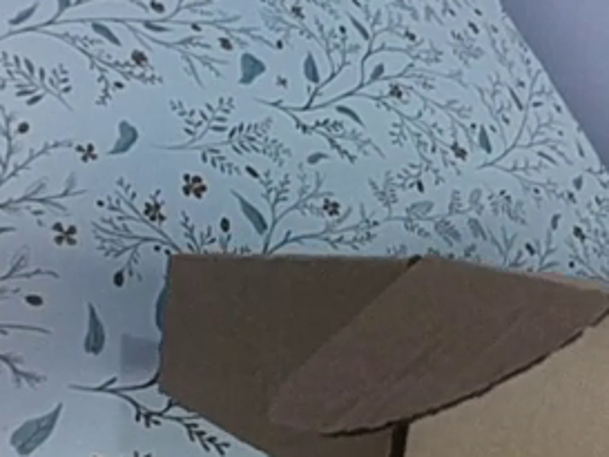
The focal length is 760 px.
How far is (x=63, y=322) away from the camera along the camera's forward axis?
357 mm

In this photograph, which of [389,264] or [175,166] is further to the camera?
[175,166]

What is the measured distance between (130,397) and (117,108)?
173mm

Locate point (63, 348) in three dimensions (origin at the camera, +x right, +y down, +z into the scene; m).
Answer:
(-0.116, 0.057, 0.350)

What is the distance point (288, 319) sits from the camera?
229 millimetres

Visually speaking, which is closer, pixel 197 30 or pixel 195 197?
pixel 195 197

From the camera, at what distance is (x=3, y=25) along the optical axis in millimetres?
414

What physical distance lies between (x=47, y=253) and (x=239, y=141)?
163mm

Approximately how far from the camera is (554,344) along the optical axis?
0.425 feet

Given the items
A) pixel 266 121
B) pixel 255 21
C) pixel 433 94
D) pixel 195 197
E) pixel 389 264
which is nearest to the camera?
pixel 389 264

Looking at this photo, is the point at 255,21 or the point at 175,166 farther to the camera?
the point at 255,21

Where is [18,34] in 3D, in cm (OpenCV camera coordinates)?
(-17.0, -11.1, 41.8)

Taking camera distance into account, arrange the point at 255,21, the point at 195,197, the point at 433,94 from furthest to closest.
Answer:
the point at 433,94 → the point at 255,21 → the point at 195,197

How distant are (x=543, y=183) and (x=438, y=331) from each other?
23.17 inches

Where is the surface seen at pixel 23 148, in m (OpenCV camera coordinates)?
(-0.151, -0.041, 0.388)

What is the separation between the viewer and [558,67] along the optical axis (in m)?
0.881

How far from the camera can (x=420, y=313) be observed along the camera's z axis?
0.534 ft

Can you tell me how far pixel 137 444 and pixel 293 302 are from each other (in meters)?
0.166

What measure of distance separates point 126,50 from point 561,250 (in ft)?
1.383

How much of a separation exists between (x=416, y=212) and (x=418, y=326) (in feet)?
1.334

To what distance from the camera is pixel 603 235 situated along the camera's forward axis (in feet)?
2.395

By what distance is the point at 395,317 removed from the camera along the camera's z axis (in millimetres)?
168

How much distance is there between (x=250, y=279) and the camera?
0.836 feet
